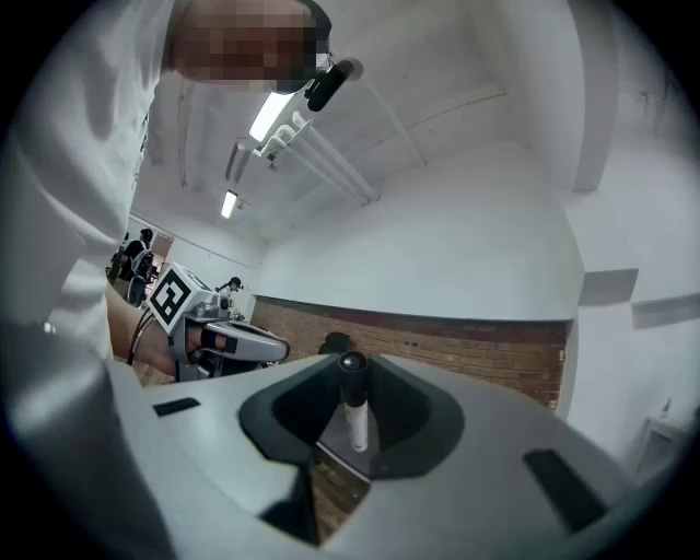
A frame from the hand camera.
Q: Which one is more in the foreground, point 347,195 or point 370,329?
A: point 370,329
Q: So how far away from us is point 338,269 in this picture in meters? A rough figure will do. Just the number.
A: 1.9
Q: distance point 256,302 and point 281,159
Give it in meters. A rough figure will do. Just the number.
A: 3.7
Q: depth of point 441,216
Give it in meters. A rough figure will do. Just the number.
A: 1.3
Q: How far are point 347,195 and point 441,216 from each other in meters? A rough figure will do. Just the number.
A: 1.2
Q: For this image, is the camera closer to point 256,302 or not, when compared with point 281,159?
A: no
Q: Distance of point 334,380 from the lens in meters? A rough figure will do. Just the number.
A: 0.1
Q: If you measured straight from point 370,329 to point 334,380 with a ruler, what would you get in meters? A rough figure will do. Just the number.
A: 1.5
